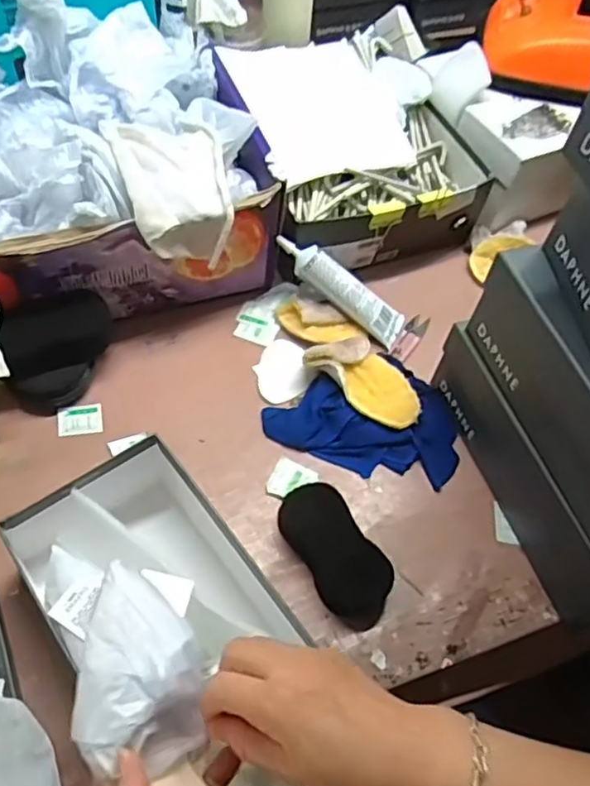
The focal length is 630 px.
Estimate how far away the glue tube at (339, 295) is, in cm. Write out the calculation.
Edge pixels: (276, 237), (401, 336)
Physical size ≈ 18.0 cm
Size in pixels = √((401 - 276)² + (336 - 237)²) = 159 px
Depth = focal length · physical size / size in pixels = 630 · 18.0 / 159 = 71.3 cm
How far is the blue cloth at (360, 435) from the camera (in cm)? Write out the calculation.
Edge pixels: (263, 409), (447, 482)
Physical size ≈ 21.1 cm
Size in pixels = √((447 - 263)² + (482 - 409)²) = 198 px
Depth = focal length · physical size / size in pixels = 630 · 21.1 / 198 = 67.1 cm
